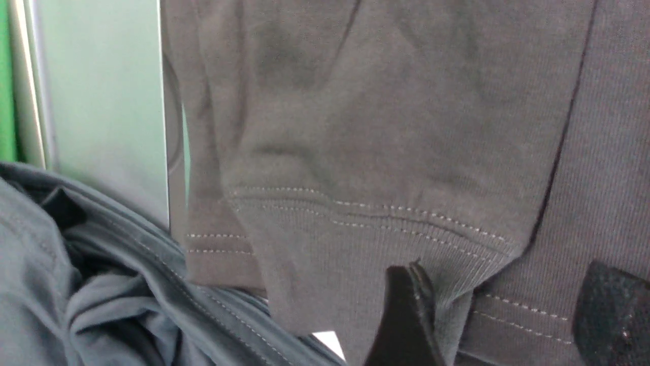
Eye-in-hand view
Quick one: depth of the surface at (396, 116)?
A) 13.6 cm
B) 8.3 cm
A
Compute the depth of the surface at (557, 23) in camera coordinates.
A) 6.0 cm
B) 3.4 cm
C) 10.7 cm
C
Tell me the distance between the camera and the surface at (91, 228).
A) 20.5 cm
B) 28.8 cm
A
Give me the range from the camera to the surface at (206, 91).
A) 27.9 cm
B) 17.1 cm
B
What depth would a depth sensor at the camera report for the surface at (2, 227)?
A) 19.9 cm
B) 39.0 cm
A
Using depth, how far is the surface at (206, 91) from the surface at (1, 37)?
A) 6.3 cm
B) 13.3 cm
B
